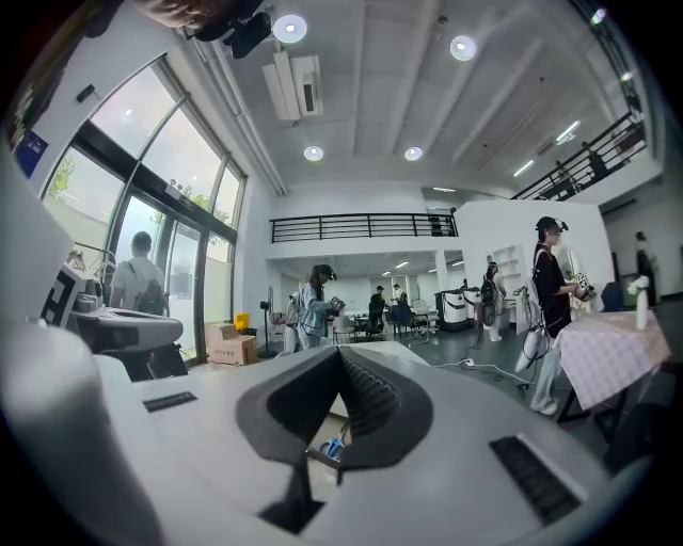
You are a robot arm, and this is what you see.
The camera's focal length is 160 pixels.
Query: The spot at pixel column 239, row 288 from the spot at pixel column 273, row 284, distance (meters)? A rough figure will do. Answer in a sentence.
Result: It's about 1.5 metres.
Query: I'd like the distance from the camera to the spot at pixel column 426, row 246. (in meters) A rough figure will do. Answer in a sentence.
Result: I'd say 4.4 metres.
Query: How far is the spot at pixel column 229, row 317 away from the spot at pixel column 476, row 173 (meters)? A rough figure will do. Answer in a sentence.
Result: I'd say 8.7 metres.
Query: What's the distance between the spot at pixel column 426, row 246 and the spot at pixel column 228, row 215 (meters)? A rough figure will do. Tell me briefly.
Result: About 5.3 metres apart.
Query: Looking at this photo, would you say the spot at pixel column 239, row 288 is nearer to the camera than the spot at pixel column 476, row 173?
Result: yep
